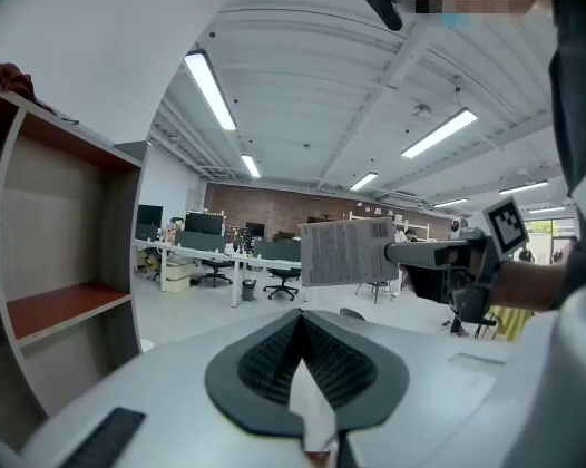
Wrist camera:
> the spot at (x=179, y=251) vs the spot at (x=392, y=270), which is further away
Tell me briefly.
Farther: the spot at (x=179, y=251)
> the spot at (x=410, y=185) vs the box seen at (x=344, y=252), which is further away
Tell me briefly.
Farther: the spot at (x=410, y=185)
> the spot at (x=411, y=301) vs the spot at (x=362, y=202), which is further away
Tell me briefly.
Farther: the spot at (x=362, y=202)
